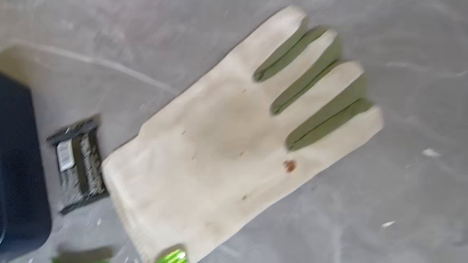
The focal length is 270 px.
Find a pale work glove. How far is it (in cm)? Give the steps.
Pixel: (229, 141)
Edges: (121, 219), (345, 60)
Apparent span = sqrt((345 - 121)^2 + (219 - 60)^2) = 275 px
Real span: about 25.1 cm
Distance = focal length * real span / apparent span = 270 * 25.1 / 275 = 24.6 cm
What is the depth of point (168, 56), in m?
0.298
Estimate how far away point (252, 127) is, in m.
0.253
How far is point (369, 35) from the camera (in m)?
0.262
